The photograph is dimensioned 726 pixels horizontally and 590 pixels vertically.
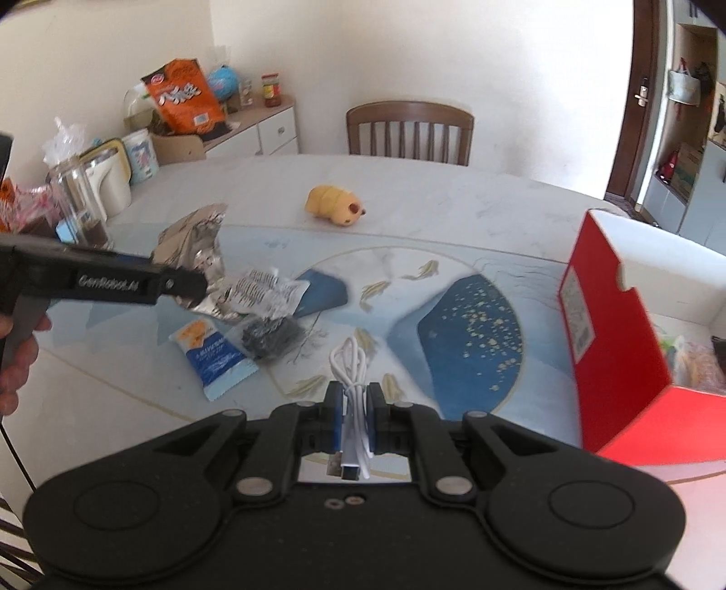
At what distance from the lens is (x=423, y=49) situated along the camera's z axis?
0.905 metres

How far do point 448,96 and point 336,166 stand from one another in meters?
0.735

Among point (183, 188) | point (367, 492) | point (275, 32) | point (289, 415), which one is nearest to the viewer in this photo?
point (367, 492)

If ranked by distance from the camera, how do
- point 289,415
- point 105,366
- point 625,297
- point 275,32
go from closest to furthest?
point 289,415
point 625,297
point 105,366
point 275,32

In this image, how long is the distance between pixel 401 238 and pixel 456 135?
35.58 inches

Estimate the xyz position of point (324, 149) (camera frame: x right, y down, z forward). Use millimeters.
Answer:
(-125, -655, 1271)

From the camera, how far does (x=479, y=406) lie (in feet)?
0.804

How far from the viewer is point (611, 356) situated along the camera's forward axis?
19.6 cm

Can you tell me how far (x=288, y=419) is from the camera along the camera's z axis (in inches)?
3.39

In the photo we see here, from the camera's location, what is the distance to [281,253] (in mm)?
406

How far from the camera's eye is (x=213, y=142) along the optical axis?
0.770 m

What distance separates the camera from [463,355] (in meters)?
0.282

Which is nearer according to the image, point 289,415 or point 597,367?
point 289,415

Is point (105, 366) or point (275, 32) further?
point (275, 32)

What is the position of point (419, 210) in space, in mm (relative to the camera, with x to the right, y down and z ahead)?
(93, -143, 469)

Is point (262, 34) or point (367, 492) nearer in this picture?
point (367, 492)

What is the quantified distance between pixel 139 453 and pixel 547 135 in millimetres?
1381

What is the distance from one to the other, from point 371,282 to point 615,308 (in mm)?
240

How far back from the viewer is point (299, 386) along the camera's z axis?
267 mm

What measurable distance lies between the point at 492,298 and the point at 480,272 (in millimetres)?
44

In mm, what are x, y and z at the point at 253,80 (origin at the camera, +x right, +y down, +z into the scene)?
(-414, -939, 1104)

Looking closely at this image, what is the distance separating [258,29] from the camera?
939 mm

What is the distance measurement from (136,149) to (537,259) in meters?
0.873
